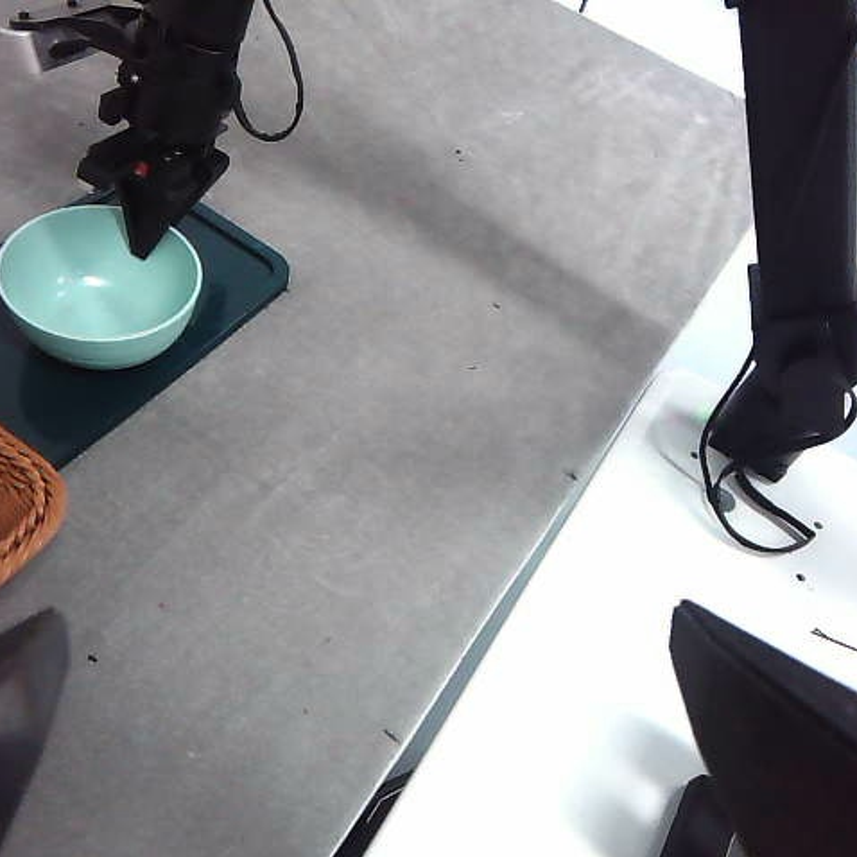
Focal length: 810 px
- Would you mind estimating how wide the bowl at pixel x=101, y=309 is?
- 12.1 centimetres
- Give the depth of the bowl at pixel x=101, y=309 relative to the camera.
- 55.9 centimetres
